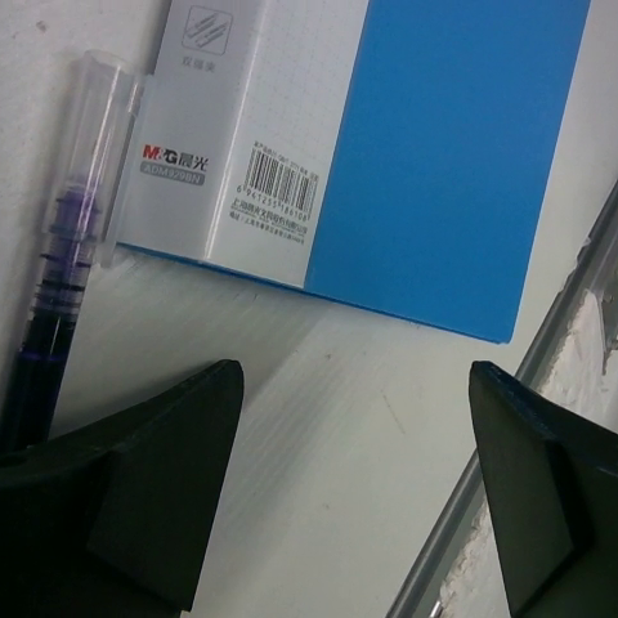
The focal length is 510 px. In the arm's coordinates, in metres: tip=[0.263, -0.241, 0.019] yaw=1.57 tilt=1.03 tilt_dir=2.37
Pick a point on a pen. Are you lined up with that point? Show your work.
Pen: pixel (67, 258)
Going straight down, the gripper lands at: (288, 351)
Gap right in the image ≈ -0.065 m
Gap up in the image ≈ 0.038 m
Image right, in the arm's axes = (cos(yaw), sin(yaw)) = (cos(1.57), sin(1.57)) = (0.001, 1.000)
Image up, in the arm's axes = (-sin(yaw), cos(yaw)) = (-1.000, 0.001)
Move = gap right × image right + gap up × image up = -0.065 × (0.001, 1.000) + 0.038 × (-1.000, 0.001) = (-0.038, -0.065) m
Goal = tip + move = (0.263, -0.241) + (-0.038, -0.065) = (0.225, -0.306) m
Length of the move = √((-0.038)² + (-0.065)²) = 0.075 m
Lined up (within 0.02 m)? 0.075 ≥ 0.02, so no
